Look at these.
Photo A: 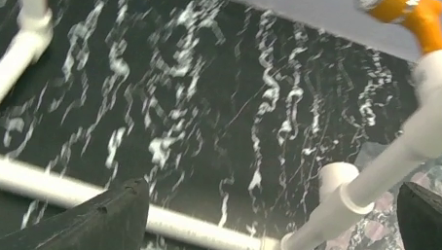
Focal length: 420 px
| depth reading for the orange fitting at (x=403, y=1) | 290 millimetres |
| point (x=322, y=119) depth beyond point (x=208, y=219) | 143 millimetres |
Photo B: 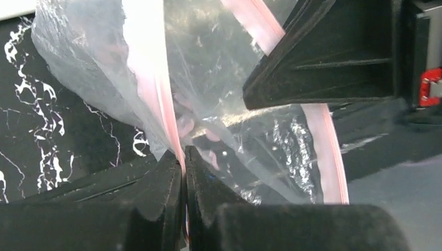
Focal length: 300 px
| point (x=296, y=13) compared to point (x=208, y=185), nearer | Point (x=208, y=185) |
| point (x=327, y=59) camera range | 163 millimetres |
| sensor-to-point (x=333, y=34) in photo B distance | 156 millimetres |
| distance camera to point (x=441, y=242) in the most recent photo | 557 millimetres |
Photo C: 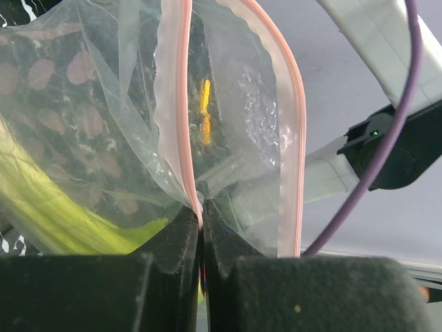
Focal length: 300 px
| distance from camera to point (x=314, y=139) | 700 millimetres |
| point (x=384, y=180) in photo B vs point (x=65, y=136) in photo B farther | Point (x=384, y=180) in photo B |
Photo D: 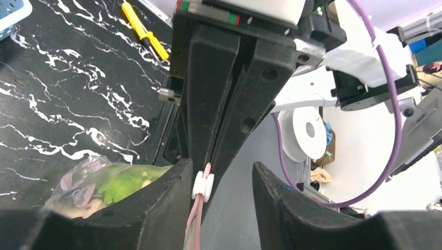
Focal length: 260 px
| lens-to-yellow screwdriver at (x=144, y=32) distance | 580 millimetres |
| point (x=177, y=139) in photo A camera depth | 550 millimetres |
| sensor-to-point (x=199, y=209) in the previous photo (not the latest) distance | 116 millimetres |
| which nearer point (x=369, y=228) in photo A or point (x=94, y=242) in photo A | Point (x=94, y=242) in photo A |
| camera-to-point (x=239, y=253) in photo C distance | 81 millimetres |
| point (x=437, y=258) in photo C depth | 673 millimetres |
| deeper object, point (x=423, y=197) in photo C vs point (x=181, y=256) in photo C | Point (x=423, y=197) in photo C |
